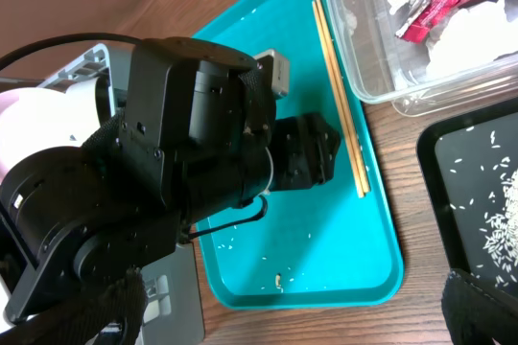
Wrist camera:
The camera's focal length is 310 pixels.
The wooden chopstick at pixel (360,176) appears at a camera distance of 353mm.
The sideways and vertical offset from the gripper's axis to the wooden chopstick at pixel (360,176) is 75mm right and 81mm down.
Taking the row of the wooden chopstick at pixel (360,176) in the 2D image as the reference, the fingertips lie below it.
